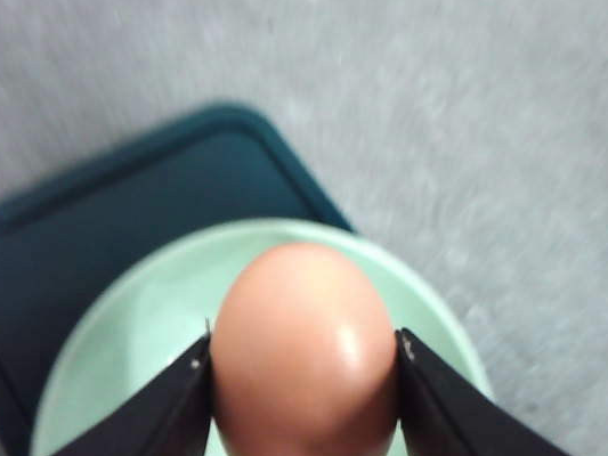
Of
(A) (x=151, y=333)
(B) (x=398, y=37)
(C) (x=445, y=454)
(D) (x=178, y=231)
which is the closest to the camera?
(C) (x=445, y=454)

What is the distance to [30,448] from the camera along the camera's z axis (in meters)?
0.20

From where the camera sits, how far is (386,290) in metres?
0.19

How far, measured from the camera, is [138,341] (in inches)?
7.21

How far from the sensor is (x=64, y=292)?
0.22 meters

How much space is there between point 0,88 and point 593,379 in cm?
32.0

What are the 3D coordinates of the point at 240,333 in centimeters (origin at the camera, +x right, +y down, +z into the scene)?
(-1.3, 2.1, 10.4)

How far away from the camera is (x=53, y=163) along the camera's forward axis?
0.25 meters

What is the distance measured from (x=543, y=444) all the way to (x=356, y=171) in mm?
199

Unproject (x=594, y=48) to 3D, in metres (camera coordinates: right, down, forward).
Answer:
(0.186, -0.115, 0.329)

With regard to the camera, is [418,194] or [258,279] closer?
[258,279]

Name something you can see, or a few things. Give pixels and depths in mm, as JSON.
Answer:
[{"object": "egg", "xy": [304, 367], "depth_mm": 96}, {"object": "bowl", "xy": [126, 350], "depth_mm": 179}]

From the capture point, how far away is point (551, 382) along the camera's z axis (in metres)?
0.24

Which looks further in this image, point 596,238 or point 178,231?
point 596,238

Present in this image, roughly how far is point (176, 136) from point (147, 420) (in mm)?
184

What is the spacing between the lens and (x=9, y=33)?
0.27 m

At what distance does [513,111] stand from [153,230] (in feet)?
0.70

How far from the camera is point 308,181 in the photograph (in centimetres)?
25.5
